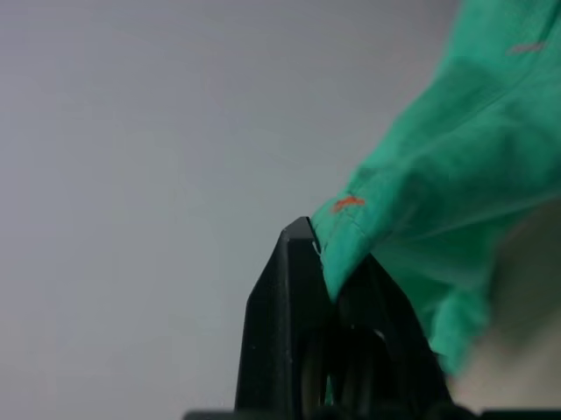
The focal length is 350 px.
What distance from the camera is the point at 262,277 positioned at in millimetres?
70

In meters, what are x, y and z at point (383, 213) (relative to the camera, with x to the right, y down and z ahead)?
(0.020, 0.001, 0.067)

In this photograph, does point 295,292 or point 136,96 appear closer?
point 295,292

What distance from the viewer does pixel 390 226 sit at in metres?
0.07

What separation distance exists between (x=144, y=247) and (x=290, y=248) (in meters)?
0.43

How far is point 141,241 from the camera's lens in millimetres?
455

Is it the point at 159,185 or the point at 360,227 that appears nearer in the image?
the point at 360,227

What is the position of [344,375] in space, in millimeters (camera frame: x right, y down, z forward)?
(12, 32, 65)

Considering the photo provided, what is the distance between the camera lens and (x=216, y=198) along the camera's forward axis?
1.575ft

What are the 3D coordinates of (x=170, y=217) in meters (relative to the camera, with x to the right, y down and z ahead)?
(-0.147, 0.010, 0.465)

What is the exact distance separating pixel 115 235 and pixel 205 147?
16.7 cm

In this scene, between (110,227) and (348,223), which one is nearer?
(348,223)

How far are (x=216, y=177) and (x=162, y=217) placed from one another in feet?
0.30

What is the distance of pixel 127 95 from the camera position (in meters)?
0.46

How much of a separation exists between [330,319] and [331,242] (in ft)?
0.05

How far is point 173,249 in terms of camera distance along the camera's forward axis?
1.533 feet

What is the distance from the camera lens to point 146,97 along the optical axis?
0.47 metres

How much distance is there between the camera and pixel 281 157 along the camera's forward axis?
0.50 meters

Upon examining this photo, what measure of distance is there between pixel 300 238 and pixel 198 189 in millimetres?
417

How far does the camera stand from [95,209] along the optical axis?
17.27 inches

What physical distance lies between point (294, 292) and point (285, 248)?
12mm
